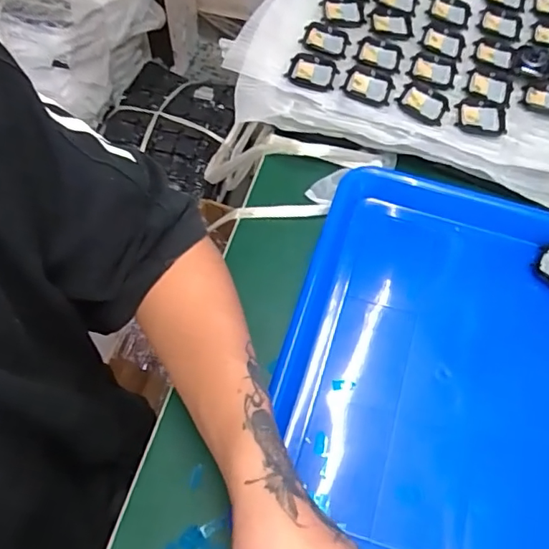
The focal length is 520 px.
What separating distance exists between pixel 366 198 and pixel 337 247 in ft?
0.17

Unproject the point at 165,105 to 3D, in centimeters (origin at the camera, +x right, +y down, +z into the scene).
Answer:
(-25.0, -38.6, 121.1)

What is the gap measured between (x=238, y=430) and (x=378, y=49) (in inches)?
16.14

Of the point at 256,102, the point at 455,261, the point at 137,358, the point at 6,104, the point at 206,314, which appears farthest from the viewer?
the point at 137,358

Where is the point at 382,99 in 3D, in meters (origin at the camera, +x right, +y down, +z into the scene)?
(0.101, -0.164, 0.490)

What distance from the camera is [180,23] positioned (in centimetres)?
146.3

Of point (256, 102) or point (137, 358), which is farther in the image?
point (137, 358)

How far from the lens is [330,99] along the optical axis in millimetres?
494

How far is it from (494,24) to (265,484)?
0.53 meters

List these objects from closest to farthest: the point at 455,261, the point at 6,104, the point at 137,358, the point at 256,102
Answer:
the point at 6,104 < the point at 455,261 < the point at 256,102 < the point at 137,358

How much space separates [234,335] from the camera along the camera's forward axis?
1.107 feet

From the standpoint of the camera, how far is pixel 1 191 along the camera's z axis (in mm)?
278

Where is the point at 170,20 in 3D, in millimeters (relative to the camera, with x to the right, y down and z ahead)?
(-275, -675, 1418)

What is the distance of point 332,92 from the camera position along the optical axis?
493 mm

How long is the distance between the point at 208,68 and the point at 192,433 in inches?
57.26

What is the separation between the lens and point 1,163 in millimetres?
271

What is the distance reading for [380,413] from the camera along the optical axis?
38.5 cm

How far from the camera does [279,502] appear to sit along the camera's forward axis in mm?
261

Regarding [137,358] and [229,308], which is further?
[137,358]

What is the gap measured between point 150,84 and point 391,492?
3.738ft

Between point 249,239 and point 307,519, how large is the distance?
0.898 feet

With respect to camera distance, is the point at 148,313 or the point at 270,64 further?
the point at 270,64

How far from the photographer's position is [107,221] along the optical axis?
33.0 centimetres
